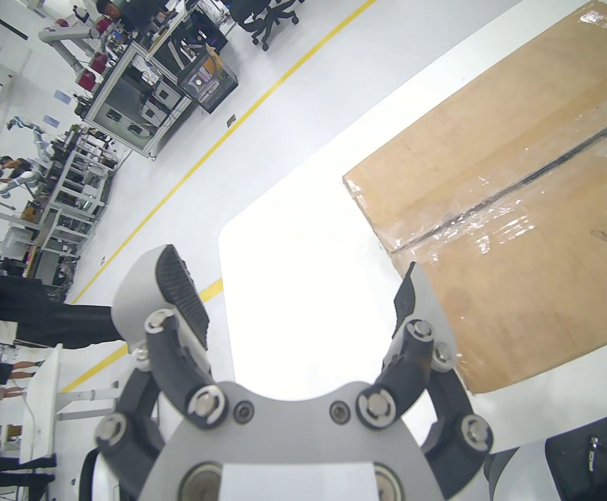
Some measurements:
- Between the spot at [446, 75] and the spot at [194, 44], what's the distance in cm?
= 385
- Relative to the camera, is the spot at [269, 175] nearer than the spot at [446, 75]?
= no
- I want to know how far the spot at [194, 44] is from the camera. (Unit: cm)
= 287
